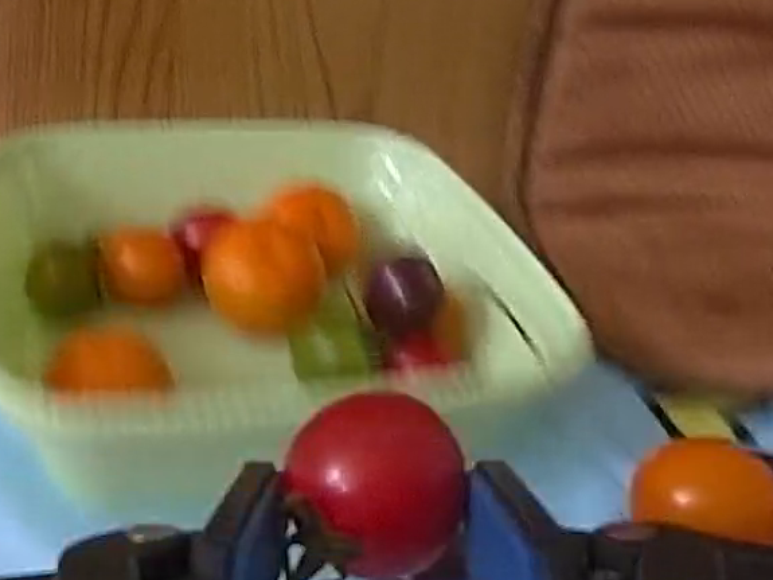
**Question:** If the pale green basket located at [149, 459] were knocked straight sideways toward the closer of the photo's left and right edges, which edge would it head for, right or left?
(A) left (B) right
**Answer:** (A) left

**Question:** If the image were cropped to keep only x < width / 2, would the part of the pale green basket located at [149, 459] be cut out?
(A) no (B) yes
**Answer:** (A) no

